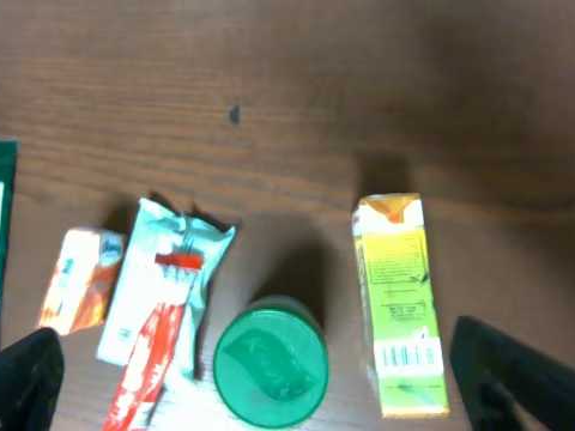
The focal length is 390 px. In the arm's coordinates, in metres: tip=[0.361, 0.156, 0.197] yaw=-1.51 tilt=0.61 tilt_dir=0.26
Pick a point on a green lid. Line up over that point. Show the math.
Green lid: at (271, 366)
Spot straight below the gripper: (278, 312)
Error right in the picture ≈ -0.005 m
Error up in the picture ≈ -0.029 m
Picture right, in the arm's axes = (cos(yaw), sin(yaw)) = (cos(-1.51), sin(-1.51)) = (0.061, -0.998)
Picture up, in the arm's axes = (-sin(yaw), cos(yaw)) = (0.998, 0.061)
Move = error right · picture right + error up · picture up = -0.005 · (0.061, -0.998) + (-0.029) · (0.998, 0.061) = (-0.029, 0.003) m
Target = tip + move = (0.361, 0.156) + (-0.029, 0.003) = (0.332, 0.159) m
Length of the move = √((-0.029)² + 0.003²) = 0.029 m
Already lined up (within 0.02 m)? 0.029 ≥ 0.02, so no
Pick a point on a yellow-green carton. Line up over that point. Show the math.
Yellow-green carton: at (394, 298)
Spot straight below the gripper: (278, 312)
Error right in the picture ≈ 0.069 m
Error up in the picture ≈ 0.007 m
Picture right, in the arm's axes = (cos(yaw), sin(yaw)) = (cos(-1.51), sin(-1.51)) = (0.061, -0.998)
Picture up, in the arm's axes = (-sin(yaw), cos(yaw)) = (0.998, 0.061)
Move = error right · picture right + error up · picture up = 0.069 · (0.061, -0.998) + 0.007 · (0.998, 0.061) = (0.011, -0.068) m
Target = tip + move = (0.361, 0.156) + (0.011, -0.068) = (0.372, 0.088) m
Length of the move = √(0.011² + (-0.068)²) = 0.069 m
Already lined up (within 0.02 m)? 0.069 ≥ 0.02, so no
